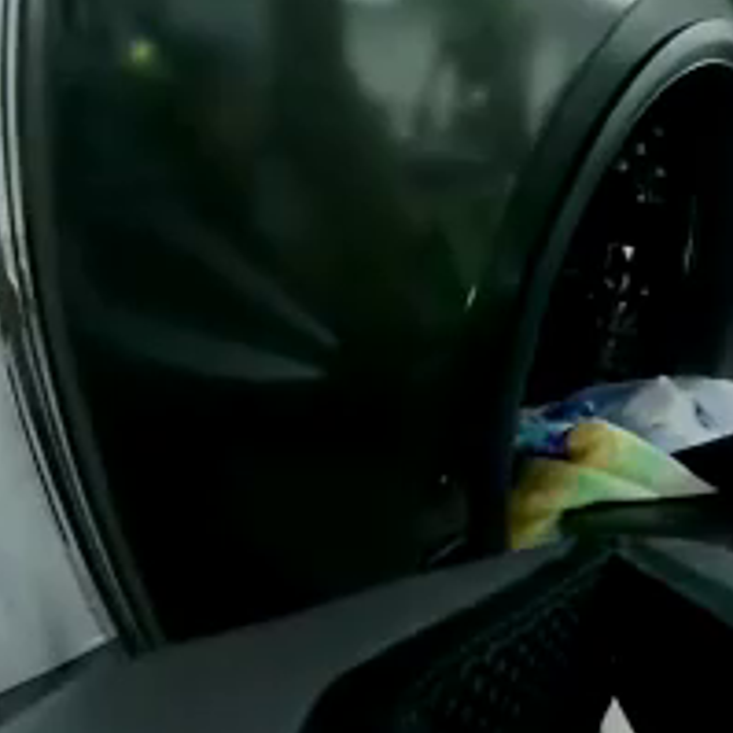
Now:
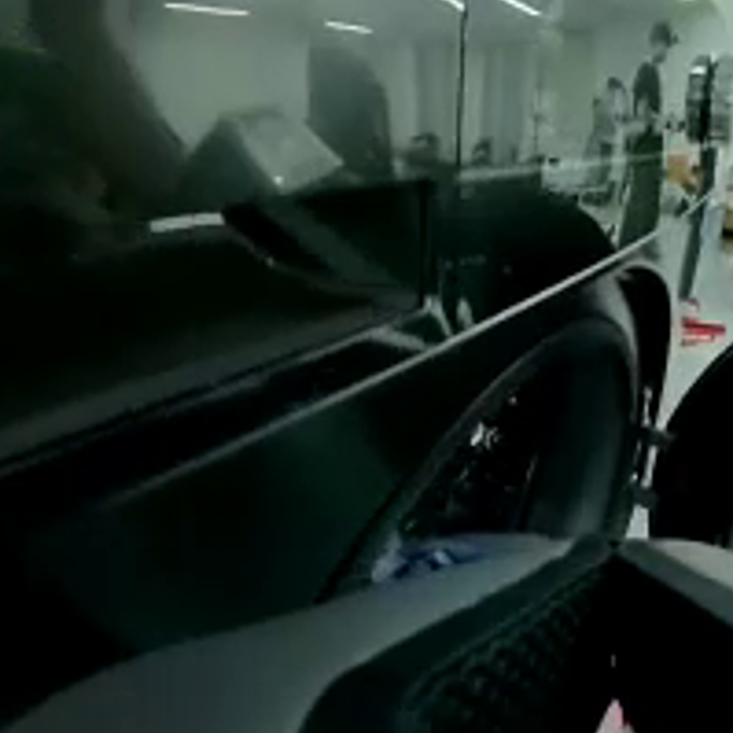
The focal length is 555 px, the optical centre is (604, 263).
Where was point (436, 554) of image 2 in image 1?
[593, 397]
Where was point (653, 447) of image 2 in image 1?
out of view
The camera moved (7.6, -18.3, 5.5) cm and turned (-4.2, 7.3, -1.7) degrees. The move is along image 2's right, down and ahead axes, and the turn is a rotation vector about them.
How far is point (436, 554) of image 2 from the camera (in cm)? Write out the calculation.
Same point in image 1: (593, 397)
Lens distortion: too large to triangulate
Depth by eye ≈ 47.4 cm
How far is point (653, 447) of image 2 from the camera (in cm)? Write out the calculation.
Same point in image 1: out of view, so can't triangulate
Depth by eye ≈ 48.0 cm
